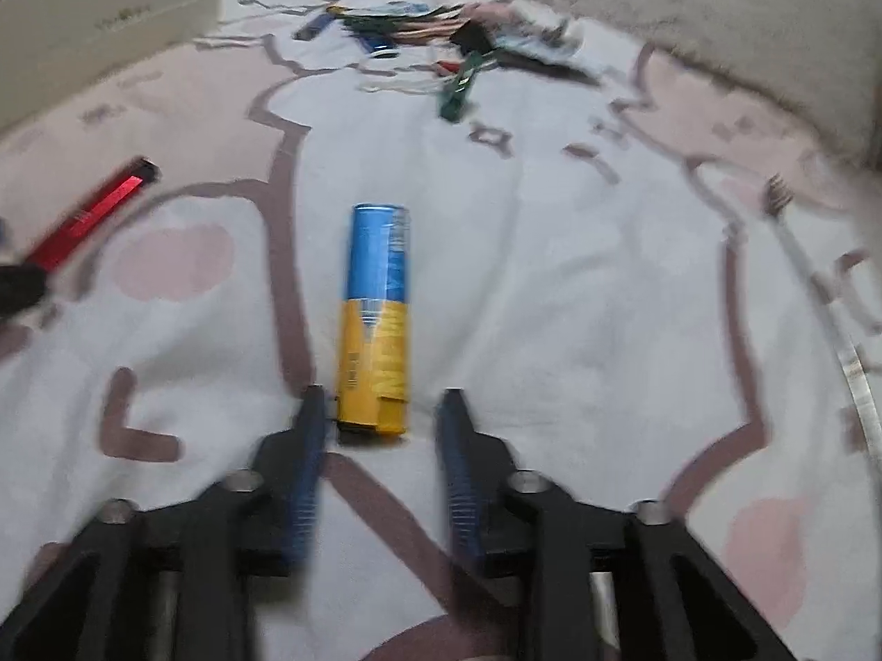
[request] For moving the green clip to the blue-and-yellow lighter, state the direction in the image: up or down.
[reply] down
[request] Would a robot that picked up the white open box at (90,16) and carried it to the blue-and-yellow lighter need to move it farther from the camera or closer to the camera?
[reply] closer
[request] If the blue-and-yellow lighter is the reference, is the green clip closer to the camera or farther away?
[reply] farther
